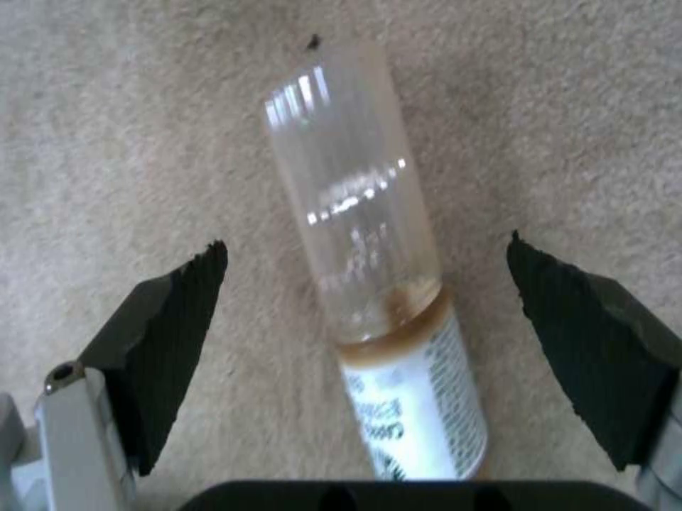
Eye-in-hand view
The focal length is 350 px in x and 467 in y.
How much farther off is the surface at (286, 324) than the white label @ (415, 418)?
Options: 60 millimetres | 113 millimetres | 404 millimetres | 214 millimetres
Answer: 60 millimetres
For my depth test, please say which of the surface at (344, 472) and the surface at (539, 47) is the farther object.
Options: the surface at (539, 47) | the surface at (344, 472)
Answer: the surface at (344, 472)
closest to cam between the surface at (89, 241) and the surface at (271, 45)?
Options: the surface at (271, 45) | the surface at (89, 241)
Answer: the surface at (271, 45)
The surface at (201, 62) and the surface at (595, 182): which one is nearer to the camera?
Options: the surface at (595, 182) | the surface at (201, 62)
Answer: the surface at (595, 182)
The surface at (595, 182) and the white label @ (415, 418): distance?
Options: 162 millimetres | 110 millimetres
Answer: 110 millimetres
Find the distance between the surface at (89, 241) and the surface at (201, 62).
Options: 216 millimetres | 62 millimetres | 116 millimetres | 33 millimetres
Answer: 116 millimetres
